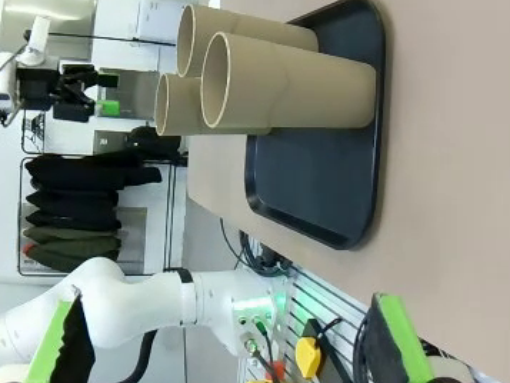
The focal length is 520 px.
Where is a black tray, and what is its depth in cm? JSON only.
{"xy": [312, 179], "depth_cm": 61.0}
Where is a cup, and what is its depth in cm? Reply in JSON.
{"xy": [260, 83], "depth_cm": 43.2}
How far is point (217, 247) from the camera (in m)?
3.703
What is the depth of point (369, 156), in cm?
49.1
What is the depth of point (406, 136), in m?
0.439
